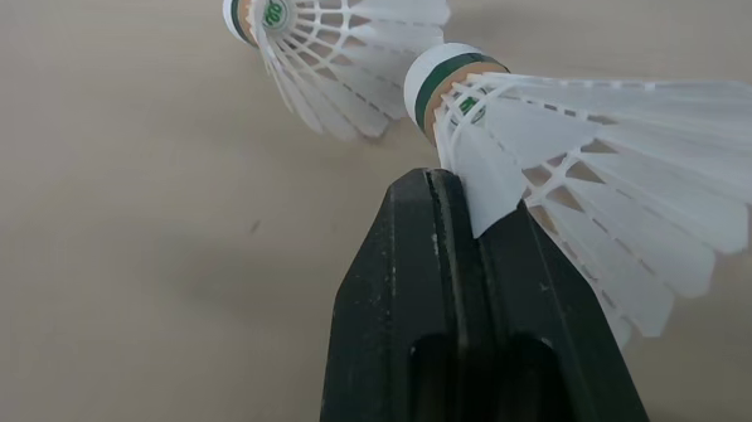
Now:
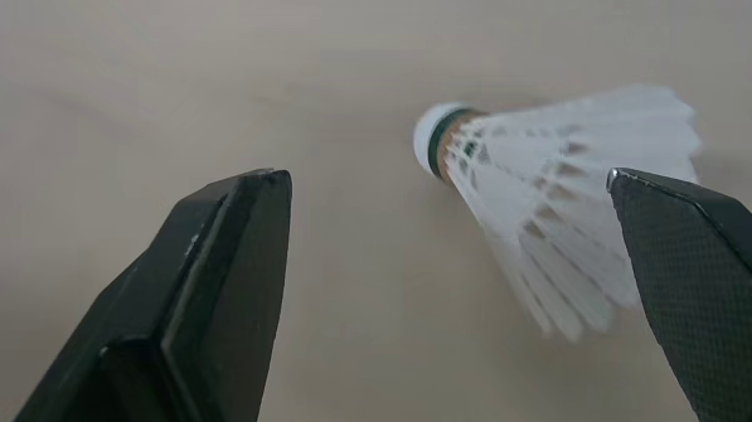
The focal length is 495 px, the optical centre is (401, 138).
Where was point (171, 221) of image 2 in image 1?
on the gripper
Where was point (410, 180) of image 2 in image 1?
[229, 52]
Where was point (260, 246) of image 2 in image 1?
on the gripper
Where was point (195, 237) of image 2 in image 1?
on the gripper
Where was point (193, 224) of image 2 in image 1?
on the gripper
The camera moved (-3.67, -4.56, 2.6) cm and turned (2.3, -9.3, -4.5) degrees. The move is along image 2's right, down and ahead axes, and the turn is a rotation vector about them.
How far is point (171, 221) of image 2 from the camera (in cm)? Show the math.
Same point in image 1: it moves with the camera, so can't triangulate
Depth by eye ≈ 7.0 cm
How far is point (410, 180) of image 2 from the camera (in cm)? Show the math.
Same point in image 1: (229, 52)
Lens distortion: small
Corrected for the turn = (229, 52) rotated by (-2.3, 9.3, 4.5) degrees = (322, 66)
Disparity in y = 66 - 180 = -114 px
Pixels from centre = 66 - 138 = -72 px
Depth = (focal length · move down - pixels from centre · move ahead) / disparity = (495 · (-4.56) - (-72) · 2.6) / (-114) = (-2257.2 - (-187.2)) / (-114) = -2070 / (-114) = 18.2 cm
